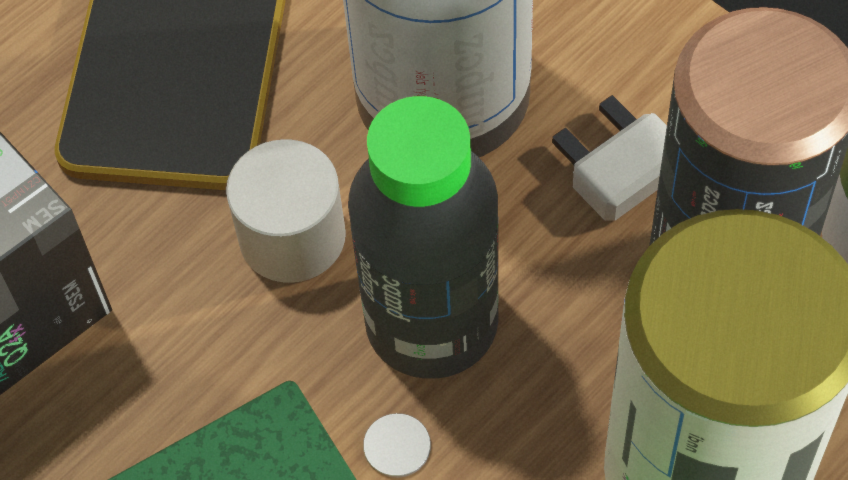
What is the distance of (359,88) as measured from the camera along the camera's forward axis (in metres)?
0.665

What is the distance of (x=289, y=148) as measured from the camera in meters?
0.641

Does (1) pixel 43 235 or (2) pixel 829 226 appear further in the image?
(2) pixel 829 226

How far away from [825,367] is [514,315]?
165 mm

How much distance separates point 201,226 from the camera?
0.668 meters

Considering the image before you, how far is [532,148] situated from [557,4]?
0.065m

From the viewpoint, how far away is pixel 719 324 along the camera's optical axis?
0.507 metres

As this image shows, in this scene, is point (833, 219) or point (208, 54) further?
point (208, 54)

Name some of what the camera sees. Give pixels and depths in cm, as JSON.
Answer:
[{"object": "bottle", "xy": [425, 240], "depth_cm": 55.9}, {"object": "cylinder", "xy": [286, 210], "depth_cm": 62.9}]

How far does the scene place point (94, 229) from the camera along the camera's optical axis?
2.194 feet

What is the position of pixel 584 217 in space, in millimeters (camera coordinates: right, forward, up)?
(57, 664, 8)

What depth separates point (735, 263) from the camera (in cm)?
51.6

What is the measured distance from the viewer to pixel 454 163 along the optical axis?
0.540 meters

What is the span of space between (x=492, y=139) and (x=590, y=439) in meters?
0.117

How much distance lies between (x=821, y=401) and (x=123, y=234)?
27.5 cm

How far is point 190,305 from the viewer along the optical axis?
653 millimetres

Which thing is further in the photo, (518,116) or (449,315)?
(518,116)

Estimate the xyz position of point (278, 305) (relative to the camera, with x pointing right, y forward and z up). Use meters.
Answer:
(-0.051, 0.652, -0.023)
